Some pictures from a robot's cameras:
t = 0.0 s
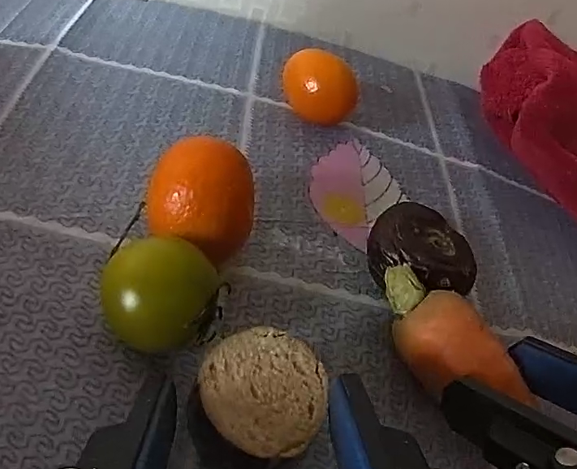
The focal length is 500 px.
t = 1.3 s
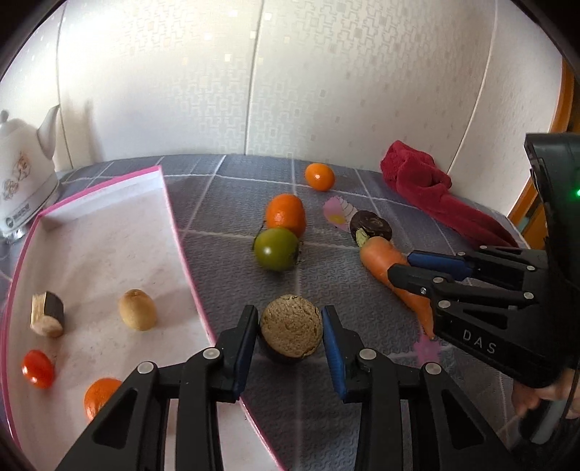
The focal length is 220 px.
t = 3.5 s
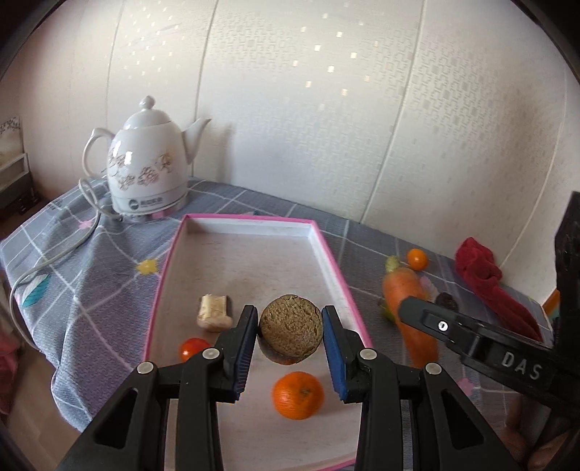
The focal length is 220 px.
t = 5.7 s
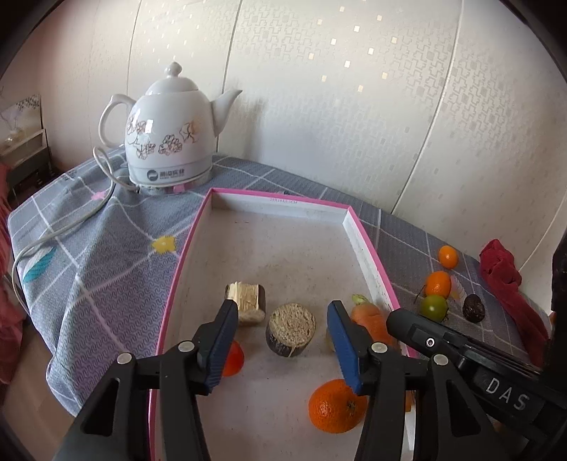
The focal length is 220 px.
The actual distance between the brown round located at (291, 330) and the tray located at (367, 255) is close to 13.2 cm.
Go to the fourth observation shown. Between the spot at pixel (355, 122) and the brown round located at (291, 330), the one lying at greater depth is the spot at pixel (355, 122).
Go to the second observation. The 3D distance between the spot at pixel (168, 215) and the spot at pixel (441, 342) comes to 28.4 cm.
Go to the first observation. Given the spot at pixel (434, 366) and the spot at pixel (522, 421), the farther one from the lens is the spot at pixel (434, 366).
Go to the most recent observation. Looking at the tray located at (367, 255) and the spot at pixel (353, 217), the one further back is the spot at pixel (353, 217).
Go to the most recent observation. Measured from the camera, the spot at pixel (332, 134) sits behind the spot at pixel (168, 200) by 6.1 cm.
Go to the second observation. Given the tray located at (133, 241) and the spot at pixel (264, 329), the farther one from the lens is the tray located at (133, 241).
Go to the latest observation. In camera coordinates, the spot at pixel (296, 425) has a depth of 11.3 cm.
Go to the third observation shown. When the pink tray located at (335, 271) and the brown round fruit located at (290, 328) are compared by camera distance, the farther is the pink tray.
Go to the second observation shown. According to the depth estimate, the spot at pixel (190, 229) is 19.4 cm from the camera.
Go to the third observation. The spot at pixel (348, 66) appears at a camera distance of 26.5 cm.
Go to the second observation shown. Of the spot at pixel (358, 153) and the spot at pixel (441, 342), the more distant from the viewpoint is the spot at pixel (358, 153).
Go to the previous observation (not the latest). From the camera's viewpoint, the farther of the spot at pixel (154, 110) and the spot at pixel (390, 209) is the spot at pixel (390, 209).
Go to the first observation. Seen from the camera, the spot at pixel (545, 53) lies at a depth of 23.7 cm.
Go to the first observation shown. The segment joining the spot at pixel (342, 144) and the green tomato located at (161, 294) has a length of 13.8 cm.
